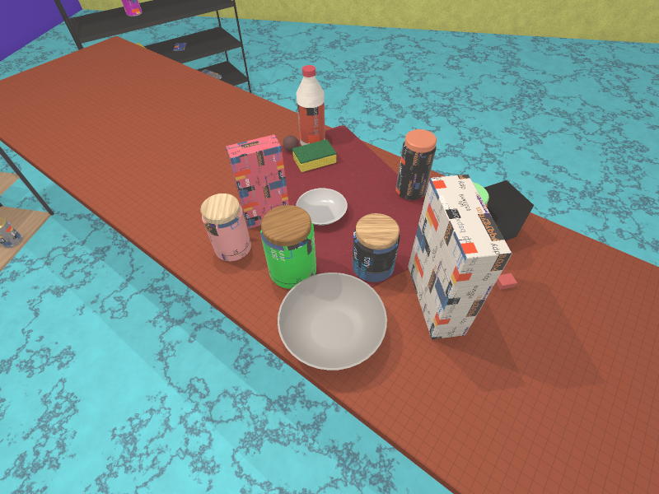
Prompt: The box at <259, 177> — depth?
Response: approximately 70.9 cm

Prompt: Which lies at a shorter distance from the camera: pixel <220, 226> or the bottle at <310, 108>?
Response: pixel <220, 226>

Prompt: What is the direct line distance between the block at <506, 281> and the jar at <416, 164>?
Response: approximately 28.1 cm

